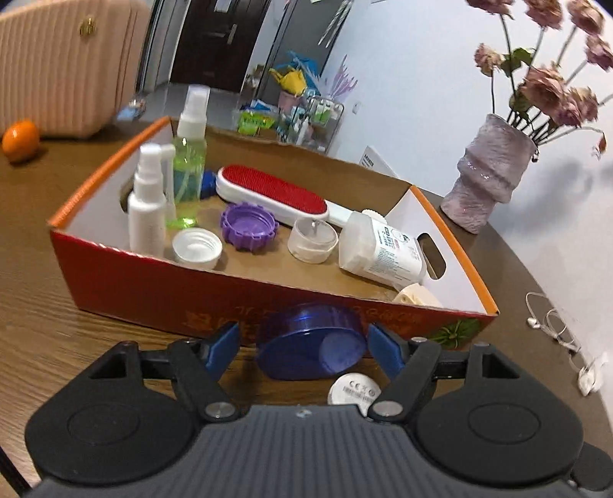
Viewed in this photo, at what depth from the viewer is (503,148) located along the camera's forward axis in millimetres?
409

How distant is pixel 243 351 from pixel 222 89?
471.2 cm

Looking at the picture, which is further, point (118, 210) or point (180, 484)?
point (118, 210)

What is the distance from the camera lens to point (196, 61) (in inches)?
134.80

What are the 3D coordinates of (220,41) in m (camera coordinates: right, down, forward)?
(-1.283, -3.239, 3.296)

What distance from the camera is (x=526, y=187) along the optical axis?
55.7 centimetres

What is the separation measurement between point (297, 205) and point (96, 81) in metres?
0.332

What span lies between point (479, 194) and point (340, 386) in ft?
1.602

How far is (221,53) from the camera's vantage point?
3424 millimetres

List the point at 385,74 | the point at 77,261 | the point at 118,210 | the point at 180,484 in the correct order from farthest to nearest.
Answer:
the point at 385,74, the point at 118,210, the point at 77,261, the point at 180,484

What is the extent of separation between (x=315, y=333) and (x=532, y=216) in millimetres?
701

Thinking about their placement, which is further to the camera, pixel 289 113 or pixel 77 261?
pixel 289 113

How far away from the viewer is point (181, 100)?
297.1 cm

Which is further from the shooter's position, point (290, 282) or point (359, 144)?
point (359, 144)

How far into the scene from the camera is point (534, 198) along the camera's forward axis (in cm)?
53.5

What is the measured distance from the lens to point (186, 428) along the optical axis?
0.050m

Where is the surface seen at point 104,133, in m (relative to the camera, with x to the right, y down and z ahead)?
(-0.321, -0.197, 0.345)

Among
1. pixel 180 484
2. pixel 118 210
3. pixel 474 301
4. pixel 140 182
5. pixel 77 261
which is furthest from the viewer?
pixel 474 301

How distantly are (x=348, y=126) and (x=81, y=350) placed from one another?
6.112 ft

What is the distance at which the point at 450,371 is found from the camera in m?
0.087

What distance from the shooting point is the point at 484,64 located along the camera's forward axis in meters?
0.377

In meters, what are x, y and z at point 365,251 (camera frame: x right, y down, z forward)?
(0.056, -0.005, 0.260)

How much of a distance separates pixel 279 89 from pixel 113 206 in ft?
9.208
